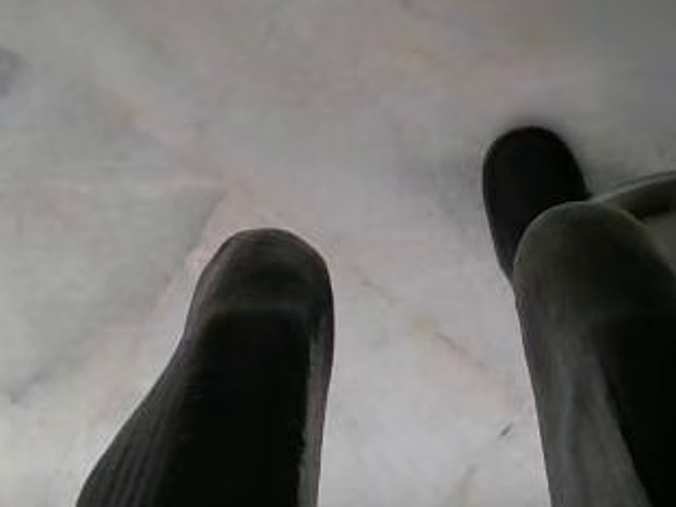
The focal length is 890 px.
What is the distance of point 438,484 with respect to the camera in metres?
0.665

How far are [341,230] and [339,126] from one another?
75 millimetres

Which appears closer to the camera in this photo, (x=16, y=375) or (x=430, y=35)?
(x=430, y=35)

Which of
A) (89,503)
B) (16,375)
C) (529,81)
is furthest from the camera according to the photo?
(16,375)

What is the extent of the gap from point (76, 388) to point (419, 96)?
13.53 inches

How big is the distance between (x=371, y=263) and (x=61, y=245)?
233 millimetres

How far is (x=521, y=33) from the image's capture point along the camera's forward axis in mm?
597

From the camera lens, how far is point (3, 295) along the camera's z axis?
0.685m

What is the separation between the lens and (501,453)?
65.5 cm

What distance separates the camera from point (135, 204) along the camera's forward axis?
0.655m

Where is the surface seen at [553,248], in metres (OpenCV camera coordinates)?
(0.023, -0.001, 0.094)

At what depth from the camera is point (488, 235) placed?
24.68 inches

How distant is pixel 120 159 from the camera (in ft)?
2.133

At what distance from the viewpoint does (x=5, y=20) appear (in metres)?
0.643

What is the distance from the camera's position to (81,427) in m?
0.698

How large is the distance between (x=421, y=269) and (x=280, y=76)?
17.0 centimetres

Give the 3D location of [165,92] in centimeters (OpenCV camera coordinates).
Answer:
(-12.4, -11.6, 63.6)

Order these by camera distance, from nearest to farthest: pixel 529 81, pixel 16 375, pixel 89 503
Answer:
1. pixel 89 503
2. pixel 529 81
3. pixel 16 375

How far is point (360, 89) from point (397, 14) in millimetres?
58

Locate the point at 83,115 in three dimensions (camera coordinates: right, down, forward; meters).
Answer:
(-0.185, -0.101, 0.648)

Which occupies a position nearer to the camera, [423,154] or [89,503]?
[89,503]

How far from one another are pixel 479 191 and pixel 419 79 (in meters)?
0.090
